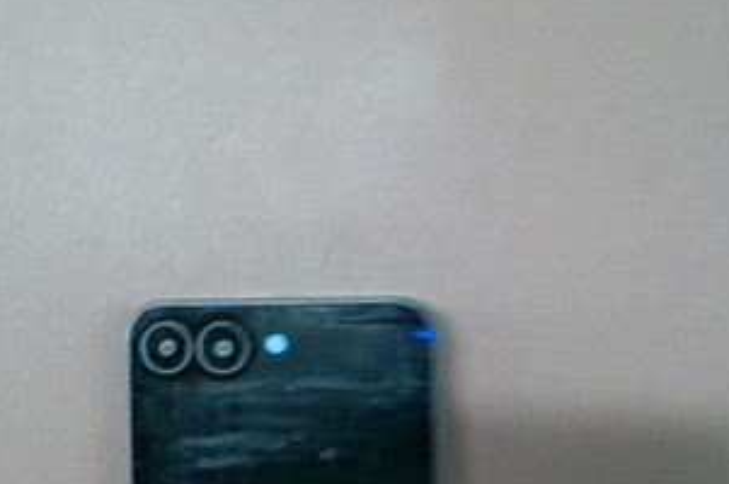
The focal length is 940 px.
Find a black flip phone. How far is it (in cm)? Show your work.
Position in the image: (279, 410)
Endpoints: (134, 476), (432, 476)
Size in pixels = 432 - 134 = 298 px
Actual size ≈ 7.0 cm
Distance from the camera = focal length * actual size / size in pixels = 940 * 7.0 / 298 = 22.1 cm
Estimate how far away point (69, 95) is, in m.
0.229
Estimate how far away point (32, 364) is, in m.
0.233
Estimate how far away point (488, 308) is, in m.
0.219
